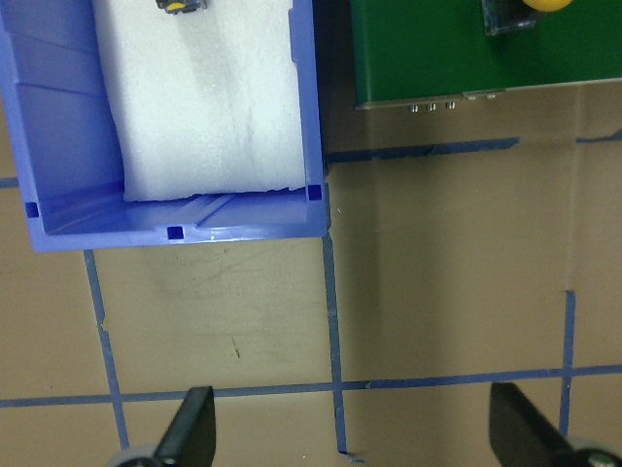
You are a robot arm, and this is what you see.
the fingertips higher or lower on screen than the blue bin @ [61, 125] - lower
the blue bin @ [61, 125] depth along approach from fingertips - 7 in
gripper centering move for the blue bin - 8 in to the left; 5 in up
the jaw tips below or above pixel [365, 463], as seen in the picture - above
